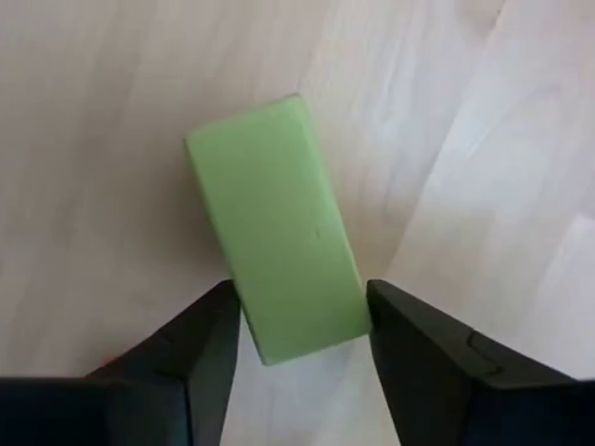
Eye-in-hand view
Input: Less than 20 cm between the lens and the surface at (103,176)?
Options: No | Yes
Output: Yes
Input: Depth estimate for the surface at (352,223), please.
Options: 3.2 cm | 1.6 cm | 12.6 cm | 6.4 cm
Output: 12.6 cm
Input: is the surface at (397,153) behind the surface at (226,248) depth-wise
Options: No | Yes
Output: Yes
Input: What's the depth to the surface at (480,122)?
Options: 12.4 cm | 5.7 cm | 26.8 cm | 2.7 cm
Output: 12.4 cm
Input: I'd like the distance from the camera to the surface at (26,30).
Options: 11.2 cm | 6.2 cm
Output: 11.2 cm
Input: What's the camera's distance to the surface at (481,52)?
Options: 17.8 cm | 26.2 cm | 38.5 cm | 12.1 cm
Output: 12.1 cm
